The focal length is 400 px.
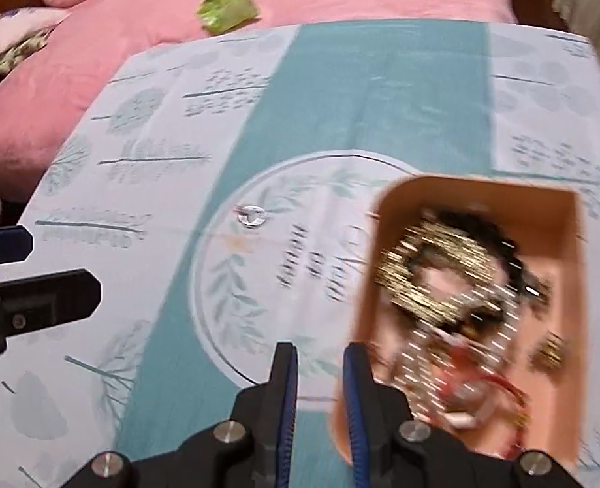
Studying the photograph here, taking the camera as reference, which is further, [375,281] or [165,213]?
[165,213]

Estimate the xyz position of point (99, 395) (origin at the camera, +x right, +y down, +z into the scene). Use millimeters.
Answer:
(-160, 118, 271)

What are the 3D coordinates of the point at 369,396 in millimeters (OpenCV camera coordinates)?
(17, 37, 92)

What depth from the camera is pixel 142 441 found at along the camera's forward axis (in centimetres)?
24.4

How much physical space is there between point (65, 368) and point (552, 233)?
39.5 cm

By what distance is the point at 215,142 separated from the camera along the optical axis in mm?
379

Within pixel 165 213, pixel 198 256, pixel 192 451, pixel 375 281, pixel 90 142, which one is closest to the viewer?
pixel 192 451

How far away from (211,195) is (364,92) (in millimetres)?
174

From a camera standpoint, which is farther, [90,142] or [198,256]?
[90,142]

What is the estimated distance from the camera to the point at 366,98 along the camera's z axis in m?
0.358

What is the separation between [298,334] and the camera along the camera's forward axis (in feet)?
0.848

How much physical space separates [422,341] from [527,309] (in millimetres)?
78

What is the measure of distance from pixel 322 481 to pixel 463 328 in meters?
0.123

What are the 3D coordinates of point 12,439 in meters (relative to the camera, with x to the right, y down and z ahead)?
(-0.272, 0.180, 0.268)

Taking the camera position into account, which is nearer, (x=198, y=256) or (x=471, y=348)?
(x=471, y=348)

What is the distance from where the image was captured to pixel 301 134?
0.352 metres

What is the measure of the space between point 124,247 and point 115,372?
4.54 inches

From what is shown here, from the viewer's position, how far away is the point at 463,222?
0.823 ft

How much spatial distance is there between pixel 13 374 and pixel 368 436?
1.265ft

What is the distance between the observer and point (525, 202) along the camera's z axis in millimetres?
223

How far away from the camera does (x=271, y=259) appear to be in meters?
0.293

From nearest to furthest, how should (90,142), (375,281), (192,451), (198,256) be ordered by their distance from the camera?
1. (192,451)
2. (375,281)
3. (198,256)
4. (90,142)

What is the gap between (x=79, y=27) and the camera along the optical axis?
3.867 ft
